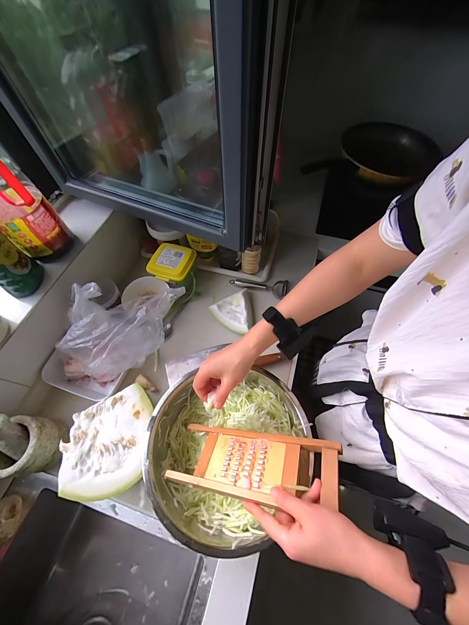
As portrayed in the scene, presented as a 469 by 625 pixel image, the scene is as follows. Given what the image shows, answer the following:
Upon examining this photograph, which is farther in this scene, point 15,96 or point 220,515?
point 15,96

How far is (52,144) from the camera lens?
0.554 metres

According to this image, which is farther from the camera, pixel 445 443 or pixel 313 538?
pixel 313 538

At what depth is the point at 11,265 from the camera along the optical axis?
1.558 ft

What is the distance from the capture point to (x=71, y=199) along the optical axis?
67.4 centimetres

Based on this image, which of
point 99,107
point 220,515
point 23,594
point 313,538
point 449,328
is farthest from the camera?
point 23,594

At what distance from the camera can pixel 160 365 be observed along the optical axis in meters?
0.626

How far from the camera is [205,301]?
2.334 feet

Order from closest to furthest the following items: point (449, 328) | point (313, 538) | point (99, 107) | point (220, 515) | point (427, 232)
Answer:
point (449, 328), point (427, 232), point (313, 538), point (220, 515), point (99, 107)

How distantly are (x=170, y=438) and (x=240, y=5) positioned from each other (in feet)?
2.056

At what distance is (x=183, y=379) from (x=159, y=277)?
0.303 metres

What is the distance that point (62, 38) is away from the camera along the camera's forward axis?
476 millimetres

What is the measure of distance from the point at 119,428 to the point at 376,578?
1.366 feet

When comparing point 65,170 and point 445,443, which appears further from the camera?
point 65,170

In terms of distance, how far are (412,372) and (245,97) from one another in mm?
369

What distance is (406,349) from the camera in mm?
245

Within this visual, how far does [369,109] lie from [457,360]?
105.2 cm

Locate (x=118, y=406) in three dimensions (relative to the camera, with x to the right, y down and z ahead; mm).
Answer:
(-225, 182, 465)

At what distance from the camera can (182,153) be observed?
2.644 ft

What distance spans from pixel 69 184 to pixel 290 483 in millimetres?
783

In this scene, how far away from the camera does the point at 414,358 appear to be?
0.762 ft

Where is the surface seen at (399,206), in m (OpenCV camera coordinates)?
(0.176, -0.113, 0.256)

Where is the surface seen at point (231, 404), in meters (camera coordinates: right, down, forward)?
(-0.006, 0.193, 0.502)
